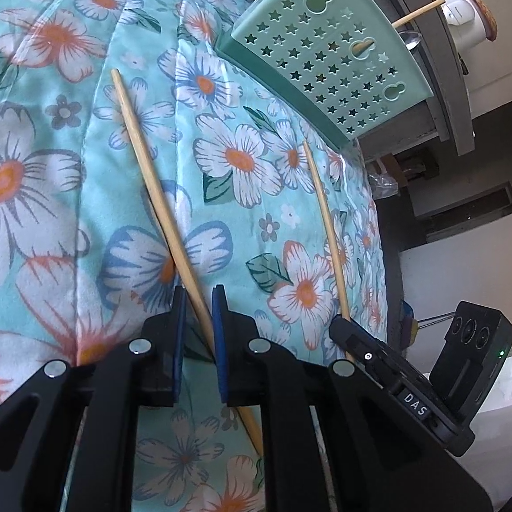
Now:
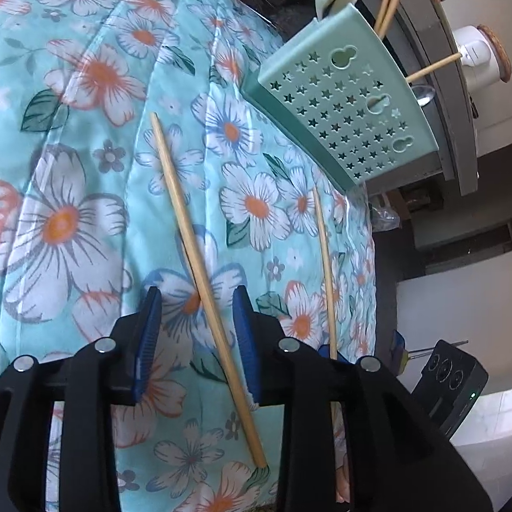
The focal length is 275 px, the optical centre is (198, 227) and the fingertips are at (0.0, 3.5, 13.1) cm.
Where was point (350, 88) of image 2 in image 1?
[331, 33]
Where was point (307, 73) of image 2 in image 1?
[283, 22]
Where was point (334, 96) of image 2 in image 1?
[314, 44]
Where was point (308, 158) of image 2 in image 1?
[294, 112]
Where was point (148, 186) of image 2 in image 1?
[108, 140]
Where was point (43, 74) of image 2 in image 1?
out of view
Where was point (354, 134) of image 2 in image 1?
[341, 84]
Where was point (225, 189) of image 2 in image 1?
[201, 140]
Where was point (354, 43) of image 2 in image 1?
out of view
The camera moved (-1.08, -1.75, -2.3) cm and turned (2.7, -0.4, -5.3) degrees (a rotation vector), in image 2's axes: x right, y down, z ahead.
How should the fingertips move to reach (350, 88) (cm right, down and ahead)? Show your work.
In image 1: (331, 33)
Lens distortion: too large to triangulate
Estimated depth ≈ 19.9 cm
Right of the camera ≈ 13.9 cm
Down from the camera ≈ -12.8 cm
Offset = (right, down, depth) - fingertips = (13.9, -12.8, 19.9) - (0.0, 3.5, 13.1) = (13.9, -16.3, 6.8) cm
Would the fingertips close on that exact spot? no
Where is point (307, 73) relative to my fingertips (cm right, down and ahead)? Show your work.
In image 1: (283, 22)
Lens distortion: too large to triangulate
Estimated depth ≈ 20.4 cm
Right of the camera ≈ 9.8 cm
Down from the camera ≈ -13.8 cm
Offset = (right, down, depth) - fingertips = (9.8, -13.8, 20.4) - (0.0, 3.5, 13.1) = (9.8, -17.3, 7.3) cm
Would the fingertips close on that exact spot? no
